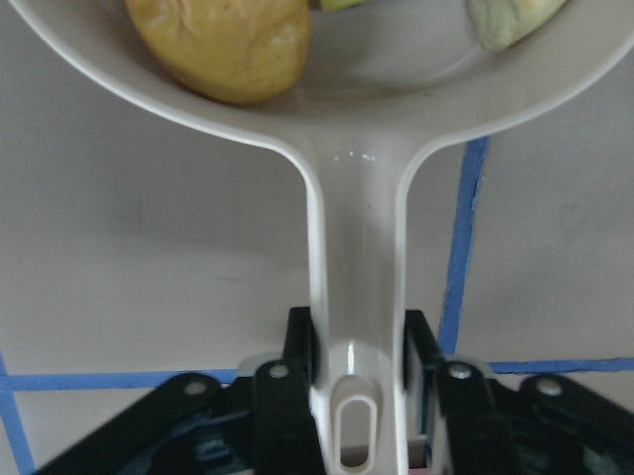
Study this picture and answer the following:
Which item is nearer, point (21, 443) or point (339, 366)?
point (339, 366)

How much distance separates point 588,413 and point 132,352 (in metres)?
0.199

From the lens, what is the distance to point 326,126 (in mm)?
151

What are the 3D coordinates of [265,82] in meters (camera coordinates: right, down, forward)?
(-0.018, -0.051, 0.153)

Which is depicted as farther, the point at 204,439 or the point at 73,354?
the point at 73,354

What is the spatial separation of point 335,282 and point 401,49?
0.098m

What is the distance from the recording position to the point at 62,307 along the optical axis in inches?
8.49

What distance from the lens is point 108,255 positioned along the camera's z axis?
0.687 feet

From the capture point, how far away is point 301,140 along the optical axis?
5.70 inches

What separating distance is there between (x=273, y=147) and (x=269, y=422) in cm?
8.1

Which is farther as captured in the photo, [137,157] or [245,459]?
[137,157]

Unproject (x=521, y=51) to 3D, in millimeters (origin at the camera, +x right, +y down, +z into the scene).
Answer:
(72, -66, 164)

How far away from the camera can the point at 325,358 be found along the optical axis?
145mm

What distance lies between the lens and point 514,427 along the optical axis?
0.341ft

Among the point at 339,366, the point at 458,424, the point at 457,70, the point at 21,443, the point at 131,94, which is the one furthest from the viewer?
the point at 21,443

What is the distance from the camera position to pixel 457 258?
0.224m

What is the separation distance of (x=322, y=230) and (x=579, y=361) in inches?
7.34

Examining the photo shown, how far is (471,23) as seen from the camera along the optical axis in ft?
0.584

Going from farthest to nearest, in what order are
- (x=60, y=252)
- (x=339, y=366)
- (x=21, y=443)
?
(x=21, y=443) → (x=60, y=252) → (x=339, y=366)

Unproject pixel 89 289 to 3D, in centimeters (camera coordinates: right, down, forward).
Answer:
(-10.8, 2.5, 21.4)

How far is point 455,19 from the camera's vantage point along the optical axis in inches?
7.02

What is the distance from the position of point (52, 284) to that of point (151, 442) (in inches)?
6.16

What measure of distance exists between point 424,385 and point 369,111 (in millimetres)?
95
